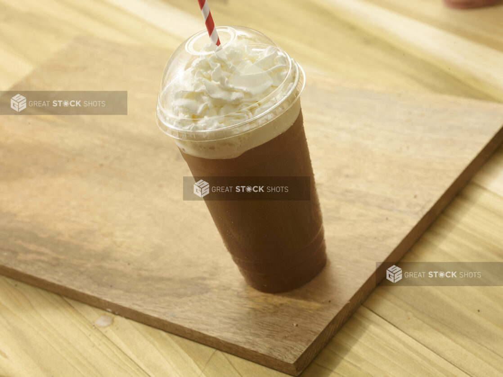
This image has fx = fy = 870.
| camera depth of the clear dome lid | 0.569 m |
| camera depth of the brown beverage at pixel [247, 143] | 0.578 m |
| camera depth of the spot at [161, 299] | 0.688 m |
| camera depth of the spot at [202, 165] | 0.602 m |
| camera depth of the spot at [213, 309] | 0.674 m |
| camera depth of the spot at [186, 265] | 0.714 m |
